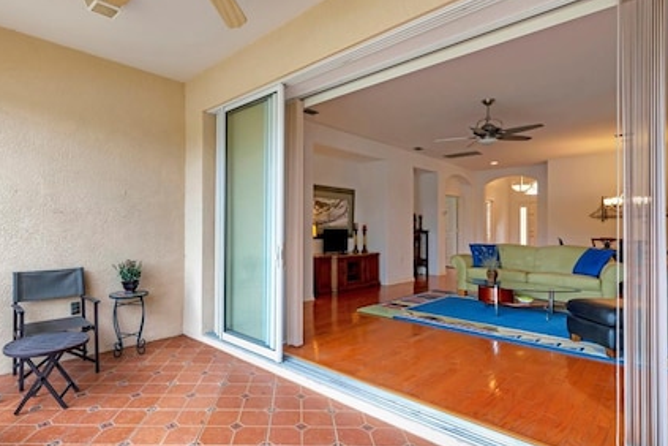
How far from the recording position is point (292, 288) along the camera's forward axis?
11.3ft

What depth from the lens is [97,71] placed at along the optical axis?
3175mm

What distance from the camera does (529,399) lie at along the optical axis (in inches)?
104

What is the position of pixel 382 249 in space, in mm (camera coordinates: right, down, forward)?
(896, 511, 7417)

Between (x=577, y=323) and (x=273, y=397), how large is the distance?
300cm

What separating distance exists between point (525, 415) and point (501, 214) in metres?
11.0

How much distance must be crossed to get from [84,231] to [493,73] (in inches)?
169

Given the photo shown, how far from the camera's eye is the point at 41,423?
2080 mm

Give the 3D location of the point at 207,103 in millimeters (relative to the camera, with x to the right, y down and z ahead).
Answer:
(-1316, -1220, 3567)

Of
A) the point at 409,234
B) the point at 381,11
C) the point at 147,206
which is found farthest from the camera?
the point at 409,234

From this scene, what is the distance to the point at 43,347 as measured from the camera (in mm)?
2235

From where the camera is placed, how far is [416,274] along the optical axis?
870 centimetres

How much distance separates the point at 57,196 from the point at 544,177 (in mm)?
10025

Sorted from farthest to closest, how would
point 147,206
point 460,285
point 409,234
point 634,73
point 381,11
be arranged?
point 409,234 > point 460,285 > point 147,206 > point 381,11 > point 634,73

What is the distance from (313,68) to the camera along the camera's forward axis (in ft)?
8.88

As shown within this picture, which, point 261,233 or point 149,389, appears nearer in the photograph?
point 149,389

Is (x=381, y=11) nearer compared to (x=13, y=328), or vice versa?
(x=381, y=11)

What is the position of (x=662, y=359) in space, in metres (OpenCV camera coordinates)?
(1.37, 0.58, 1.73)

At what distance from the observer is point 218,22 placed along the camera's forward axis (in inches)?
108

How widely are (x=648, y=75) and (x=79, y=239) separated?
4021 millimetres

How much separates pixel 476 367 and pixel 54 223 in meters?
3.81

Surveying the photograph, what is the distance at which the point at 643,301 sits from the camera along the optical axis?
1789 mm
